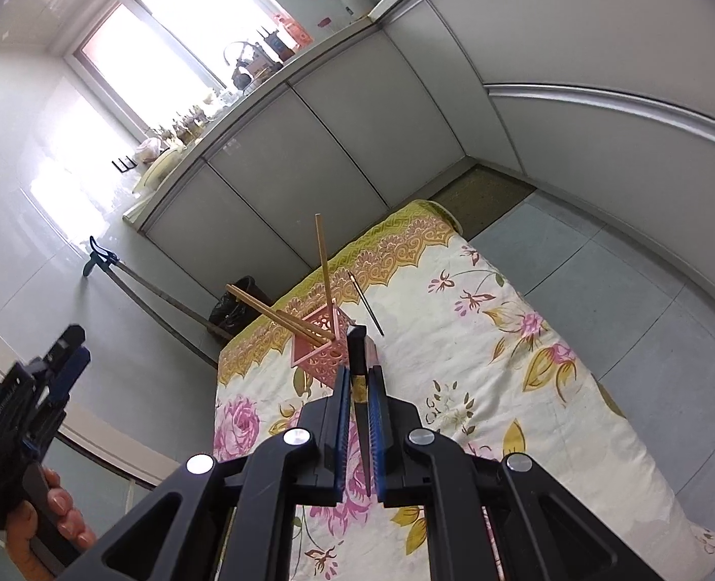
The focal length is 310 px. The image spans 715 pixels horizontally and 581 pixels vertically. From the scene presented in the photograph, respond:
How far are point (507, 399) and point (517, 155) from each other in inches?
32.12

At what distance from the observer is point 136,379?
0.669 metres

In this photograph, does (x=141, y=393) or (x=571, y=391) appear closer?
(x=571, y=391)

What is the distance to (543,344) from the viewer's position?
0.289m

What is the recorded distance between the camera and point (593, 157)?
19.16 inches

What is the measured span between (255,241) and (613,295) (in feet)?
3.899

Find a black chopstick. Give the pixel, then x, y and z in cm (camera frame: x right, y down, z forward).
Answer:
(358, 366), at (0.0, 2.9, 11.9)

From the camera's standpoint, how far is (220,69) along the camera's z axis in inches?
50.88

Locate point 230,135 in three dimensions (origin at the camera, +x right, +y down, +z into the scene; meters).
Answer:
(-0.449, -0.550, 0.945)

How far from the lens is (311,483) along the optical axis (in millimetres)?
62

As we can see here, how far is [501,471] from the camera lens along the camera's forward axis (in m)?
0.059

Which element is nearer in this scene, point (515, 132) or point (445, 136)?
point (515, 132)

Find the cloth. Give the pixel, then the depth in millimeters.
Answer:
[467,371], 333 millimeters

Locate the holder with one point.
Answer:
(320, 353)

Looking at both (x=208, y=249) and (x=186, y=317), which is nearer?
(x=186, y=317)

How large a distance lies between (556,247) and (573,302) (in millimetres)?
193

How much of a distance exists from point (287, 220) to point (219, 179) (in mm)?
310

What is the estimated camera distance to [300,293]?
0.678 metres

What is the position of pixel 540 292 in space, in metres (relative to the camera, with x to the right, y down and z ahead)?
(0.449, 0.002, 0.677)

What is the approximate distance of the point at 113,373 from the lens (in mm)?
606
